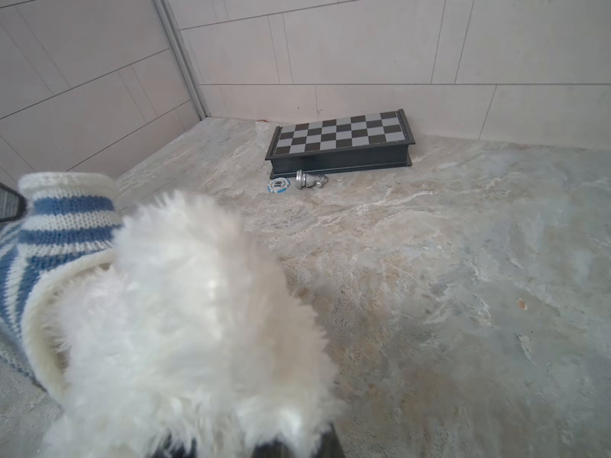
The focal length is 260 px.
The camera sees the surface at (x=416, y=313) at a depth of 10.7 inches.
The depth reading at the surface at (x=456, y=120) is 19.8 inches.
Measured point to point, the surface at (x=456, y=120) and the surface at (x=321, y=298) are 16.5 inches apart.
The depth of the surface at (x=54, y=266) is 4.9 inches.
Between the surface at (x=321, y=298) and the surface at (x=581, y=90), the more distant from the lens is the surface at (x=581, y=90).
